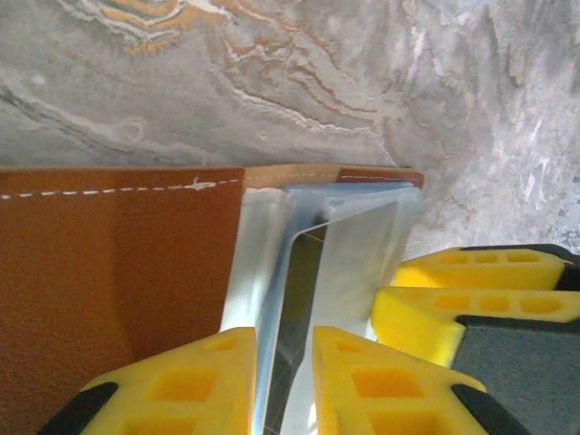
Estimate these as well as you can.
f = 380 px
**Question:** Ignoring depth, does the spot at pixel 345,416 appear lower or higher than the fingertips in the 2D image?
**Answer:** lower

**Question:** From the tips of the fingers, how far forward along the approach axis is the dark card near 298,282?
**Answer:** around 0.3 inches

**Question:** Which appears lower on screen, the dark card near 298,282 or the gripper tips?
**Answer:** the gripper tips

